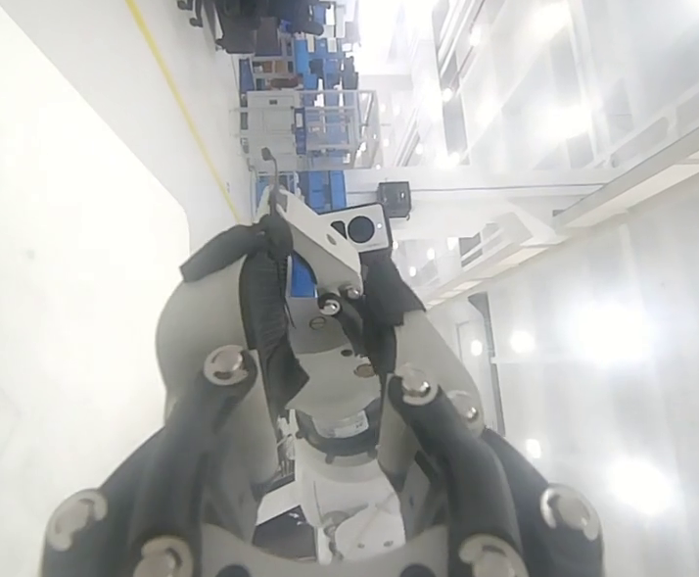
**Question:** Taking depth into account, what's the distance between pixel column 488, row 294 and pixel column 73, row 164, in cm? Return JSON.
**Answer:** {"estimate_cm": 662}

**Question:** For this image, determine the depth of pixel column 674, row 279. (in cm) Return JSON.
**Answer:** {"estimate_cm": 388}

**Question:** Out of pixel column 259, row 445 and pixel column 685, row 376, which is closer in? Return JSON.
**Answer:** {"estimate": "pixel column 259, row 445"}

